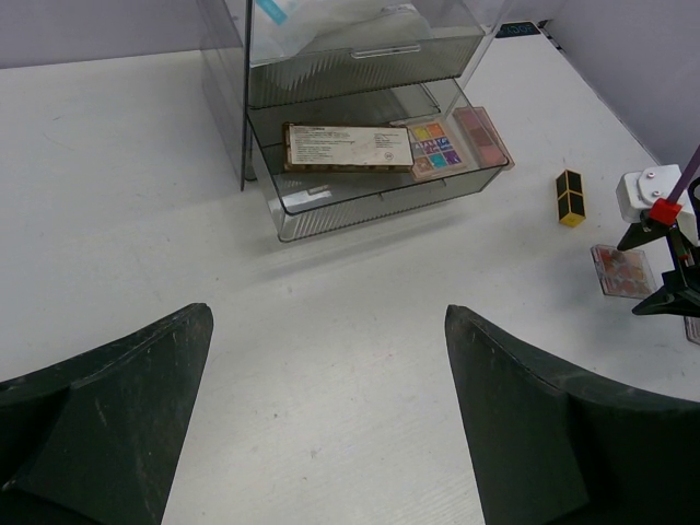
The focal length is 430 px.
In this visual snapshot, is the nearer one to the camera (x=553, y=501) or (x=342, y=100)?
(x=553, y=501)

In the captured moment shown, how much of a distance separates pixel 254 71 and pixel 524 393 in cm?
32.9

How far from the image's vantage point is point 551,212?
55.0 centimetres

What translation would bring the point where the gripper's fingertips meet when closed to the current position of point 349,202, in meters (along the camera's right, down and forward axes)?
(0.012, -0.070, 0.214)

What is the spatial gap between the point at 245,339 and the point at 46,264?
0.624 feet

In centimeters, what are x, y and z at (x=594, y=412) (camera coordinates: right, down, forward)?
(3.6, 2.1, 6.1)

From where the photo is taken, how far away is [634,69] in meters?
0.70

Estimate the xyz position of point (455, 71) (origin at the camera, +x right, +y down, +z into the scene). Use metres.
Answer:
(0.120, -0.205, 0.448)

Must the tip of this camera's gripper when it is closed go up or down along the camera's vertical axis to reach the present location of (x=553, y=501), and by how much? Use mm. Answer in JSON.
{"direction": "down", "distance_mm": 24}

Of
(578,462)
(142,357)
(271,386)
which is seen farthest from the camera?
(271,386)

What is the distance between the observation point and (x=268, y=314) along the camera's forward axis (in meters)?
0.41

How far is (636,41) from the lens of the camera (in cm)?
68.9

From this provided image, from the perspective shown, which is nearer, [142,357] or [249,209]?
[142,357]

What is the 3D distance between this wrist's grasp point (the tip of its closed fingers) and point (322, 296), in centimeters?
27.7

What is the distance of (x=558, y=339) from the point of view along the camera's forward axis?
465 mm

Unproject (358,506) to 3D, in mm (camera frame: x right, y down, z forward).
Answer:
(13, 196, 348)

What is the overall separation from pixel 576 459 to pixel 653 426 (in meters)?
0.02

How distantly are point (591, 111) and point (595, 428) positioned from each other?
760 millimetres

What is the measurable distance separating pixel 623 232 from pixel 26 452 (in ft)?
2.16

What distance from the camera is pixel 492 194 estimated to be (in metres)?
0.54

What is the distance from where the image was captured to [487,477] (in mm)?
107

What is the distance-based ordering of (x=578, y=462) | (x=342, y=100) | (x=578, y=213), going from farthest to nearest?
(x=578, y=213) > (x=342, y=100) > (x=578, y=462)

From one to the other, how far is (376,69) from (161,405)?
0.37 meters

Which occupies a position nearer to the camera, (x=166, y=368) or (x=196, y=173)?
(x=166, y=368)

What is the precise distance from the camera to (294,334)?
1.321ft

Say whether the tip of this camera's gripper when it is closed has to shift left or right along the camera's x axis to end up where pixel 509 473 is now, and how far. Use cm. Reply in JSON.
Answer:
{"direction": "right", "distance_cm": 4.2}

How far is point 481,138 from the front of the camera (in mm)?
576
